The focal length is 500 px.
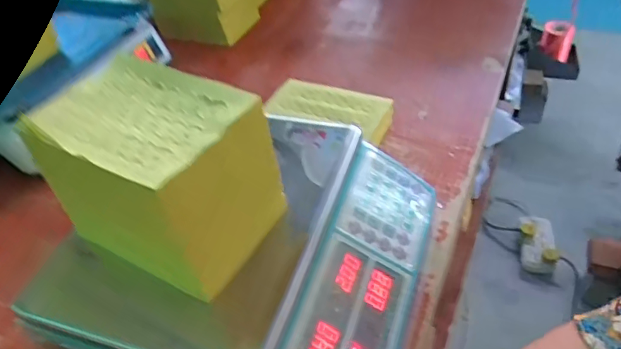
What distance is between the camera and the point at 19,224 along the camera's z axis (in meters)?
0.607

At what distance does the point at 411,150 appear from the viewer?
0.651m

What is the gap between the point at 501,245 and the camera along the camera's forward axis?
62.67 inches

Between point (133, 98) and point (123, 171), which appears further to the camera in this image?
point (133, 98)

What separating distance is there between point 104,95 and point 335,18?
611 mm

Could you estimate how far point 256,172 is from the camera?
41.8 cm

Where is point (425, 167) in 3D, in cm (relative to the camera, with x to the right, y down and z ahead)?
(14.3, -0.8, 62.0)

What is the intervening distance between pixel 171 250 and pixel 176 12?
25.51 inches

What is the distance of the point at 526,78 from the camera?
185.0cm

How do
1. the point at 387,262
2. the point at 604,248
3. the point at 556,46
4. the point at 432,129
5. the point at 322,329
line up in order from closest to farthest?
the point at 322,329 → the point at 387,262 → the point at 432,129 → the point at 604,248 → the point at 556,46

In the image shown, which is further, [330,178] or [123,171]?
[330,178]

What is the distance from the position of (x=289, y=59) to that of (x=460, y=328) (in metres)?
0.905

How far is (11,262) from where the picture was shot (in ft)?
1.883

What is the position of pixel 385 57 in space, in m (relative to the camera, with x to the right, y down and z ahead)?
(0.129, -0.202, 0.857)

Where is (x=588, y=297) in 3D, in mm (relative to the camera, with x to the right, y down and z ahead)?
(786, 348, 1403)

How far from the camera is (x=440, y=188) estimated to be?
0.599 m

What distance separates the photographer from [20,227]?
603 millimetres

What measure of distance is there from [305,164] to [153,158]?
184 millimetres

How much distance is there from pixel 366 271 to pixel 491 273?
45.27 inches

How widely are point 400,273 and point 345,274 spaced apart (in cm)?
5.9

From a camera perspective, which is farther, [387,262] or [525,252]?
[525,252]

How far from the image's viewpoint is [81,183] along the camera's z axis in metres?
0.372

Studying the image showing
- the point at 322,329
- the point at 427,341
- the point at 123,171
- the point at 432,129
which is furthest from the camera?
the point at 427,341
